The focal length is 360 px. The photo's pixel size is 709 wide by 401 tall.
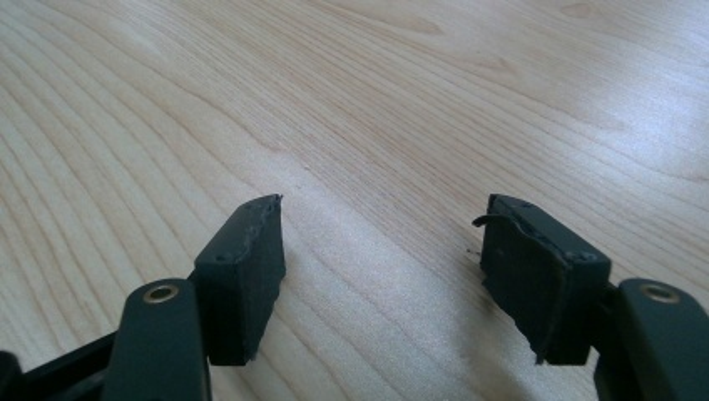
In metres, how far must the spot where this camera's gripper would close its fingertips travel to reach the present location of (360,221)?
0.007

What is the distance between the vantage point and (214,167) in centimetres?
12.6

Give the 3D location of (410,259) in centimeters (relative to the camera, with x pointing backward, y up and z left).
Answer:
(-10.9, -1.8, -1.7)

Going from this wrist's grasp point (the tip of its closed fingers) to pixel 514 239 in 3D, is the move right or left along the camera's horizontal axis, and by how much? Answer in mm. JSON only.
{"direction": "right", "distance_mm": 26}

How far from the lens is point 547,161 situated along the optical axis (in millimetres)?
127

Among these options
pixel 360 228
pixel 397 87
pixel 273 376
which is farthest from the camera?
pixel 397 87

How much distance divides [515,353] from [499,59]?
11.8cm

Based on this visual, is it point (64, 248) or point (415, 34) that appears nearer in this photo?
point (64, 248)

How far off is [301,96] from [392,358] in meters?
0.10

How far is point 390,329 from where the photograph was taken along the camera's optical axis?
0.323 feet

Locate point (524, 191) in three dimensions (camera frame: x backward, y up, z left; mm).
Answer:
(-121, 3, -57)

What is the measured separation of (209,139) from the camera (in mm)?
133

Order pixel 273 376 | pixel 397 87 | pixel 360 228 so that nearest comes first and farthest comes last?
pixel 273 376 → pixel 360 228 → pixel 397 87

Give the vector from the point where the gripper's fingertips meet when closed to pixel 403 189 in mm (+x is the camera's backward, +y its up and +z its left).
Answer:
(-9, 10, -8)

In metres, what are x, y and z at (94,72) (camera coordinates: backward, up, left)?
(-0.152, 0.054, 0.109)

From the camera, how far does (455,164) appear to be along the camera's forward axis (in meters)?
0.13

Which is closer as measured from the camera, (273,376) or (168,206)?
(273,376)

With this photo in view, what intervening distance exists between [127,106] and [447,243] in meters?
0.13

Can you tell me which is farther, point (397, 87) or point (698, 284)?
point (397, 87)

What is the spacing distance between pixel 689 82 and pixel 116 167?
223mm

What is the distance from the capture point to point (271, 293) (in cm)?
8.3

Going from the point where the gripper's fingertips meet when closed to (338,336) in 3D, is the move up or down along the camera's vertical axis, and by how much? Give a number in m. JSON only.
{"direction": "down", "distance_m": 0.030}

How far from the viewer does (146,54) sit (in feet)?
0.52

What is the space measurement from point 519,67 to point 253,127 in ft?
0.37

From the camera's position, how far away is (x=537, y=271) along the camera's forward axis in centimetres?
7.0

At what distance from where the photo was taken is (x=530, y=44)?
0.16 metres

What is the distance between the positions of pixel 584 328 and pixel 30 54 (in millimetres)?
222
